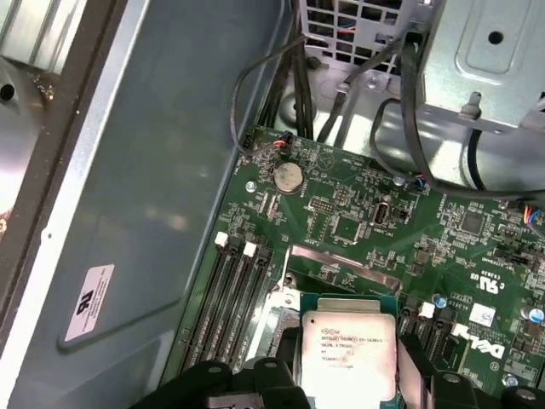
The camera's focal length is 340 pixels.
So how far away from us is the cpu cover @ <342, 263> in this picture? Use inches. 9 inches.
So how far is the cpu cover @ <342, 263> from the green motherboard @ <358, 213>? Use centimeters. 3 centimeters.
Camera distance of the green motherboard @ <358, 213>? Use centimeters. 22 centimeters.
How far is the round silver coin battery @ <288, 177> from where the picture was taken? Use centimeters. 23 centimeters.
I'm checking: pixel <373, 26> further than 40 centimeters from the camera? Nope.
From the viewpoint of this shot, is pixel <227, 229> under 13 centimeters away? Nope.
